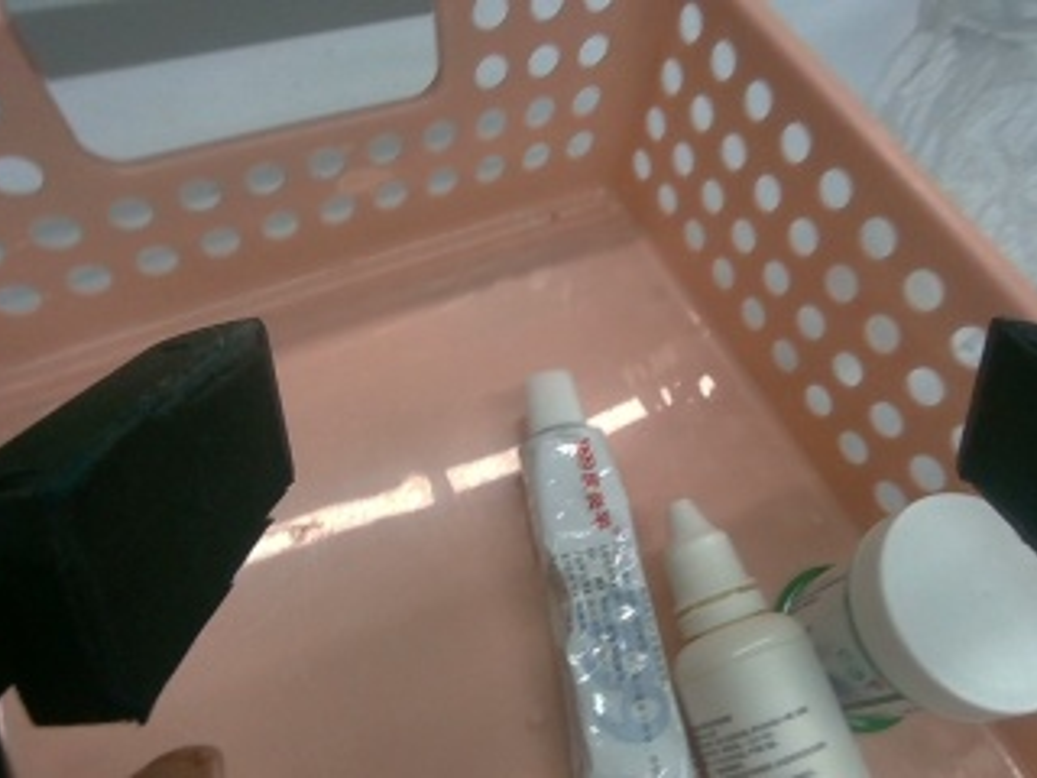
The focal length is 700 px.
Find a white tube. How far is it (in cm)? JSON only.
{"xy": [591, 568], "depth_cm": 15.7}
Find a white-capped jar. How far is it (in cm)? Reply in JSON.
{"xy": [964, 607], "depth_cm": 12.7}
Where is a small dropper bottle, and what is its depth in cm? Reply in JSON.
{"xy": [746, 649], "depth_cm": 14.1}
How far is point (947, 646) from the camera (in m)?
0.123
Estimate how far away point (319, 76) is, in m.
0.163
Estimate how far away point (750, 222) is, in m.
0.183
